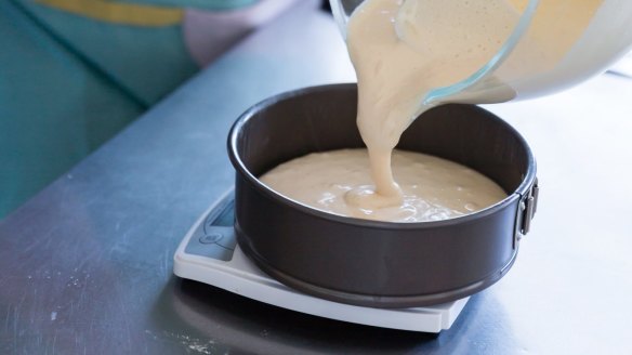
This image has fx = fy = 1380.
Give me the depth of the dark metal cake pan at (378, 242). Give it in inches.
34 in
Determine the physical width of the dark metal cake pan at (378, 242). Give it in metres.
0.19 m
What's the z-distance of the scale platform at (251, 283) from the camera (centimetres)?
94 cm
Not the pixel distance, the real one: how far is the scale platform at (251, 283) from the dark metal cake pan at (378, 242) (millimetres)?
108 mm
